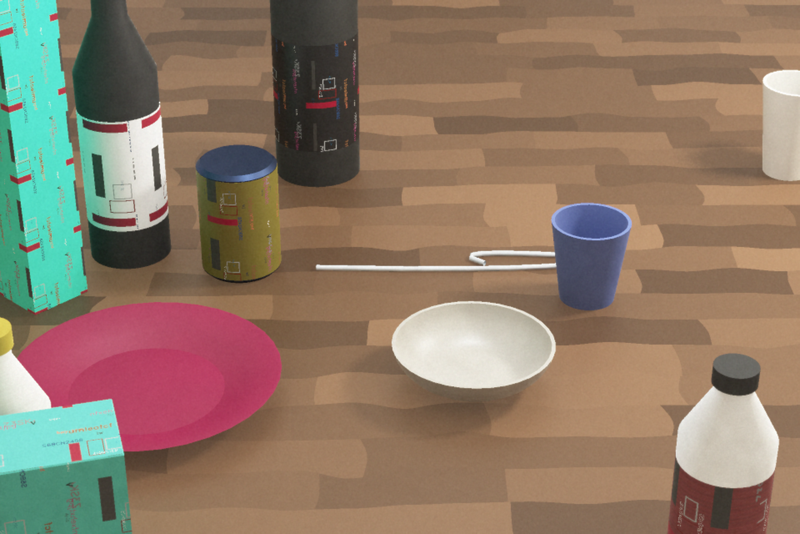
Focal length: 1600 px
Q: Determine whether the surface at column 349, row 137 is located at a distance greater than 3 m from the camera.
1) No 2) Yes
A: 1)
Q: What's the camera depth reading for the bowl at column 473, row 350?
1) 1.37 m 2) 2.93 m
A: 1)
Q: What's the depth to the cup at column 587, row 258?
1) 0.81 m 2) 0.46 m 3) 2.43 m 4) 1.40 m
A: 4)
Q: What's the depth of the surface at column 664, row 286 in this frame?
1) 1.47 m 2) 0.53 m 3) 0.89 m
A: 1)
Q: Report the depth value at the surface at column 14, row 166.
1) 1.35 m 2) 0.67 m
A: 1)
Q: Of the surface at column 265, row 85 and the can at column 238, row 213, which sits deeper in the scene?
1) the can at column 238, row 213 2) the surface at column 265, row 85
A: 2)
